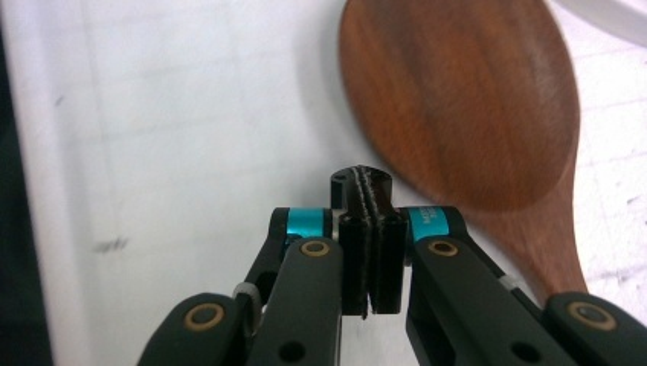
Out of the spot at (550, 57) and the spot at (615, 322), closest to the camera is the spot at (615, 322).
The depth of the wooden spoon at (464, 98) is 11.5 centimeters.
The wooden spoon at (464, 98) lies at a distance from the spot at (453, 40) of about 2.1 centimeters.
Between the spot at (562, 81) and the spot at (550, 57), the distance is 1.0 centimeters.
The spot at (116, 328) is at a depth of 10.2 centimeters.
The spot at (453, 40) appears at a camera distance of 11.5 centimeters.
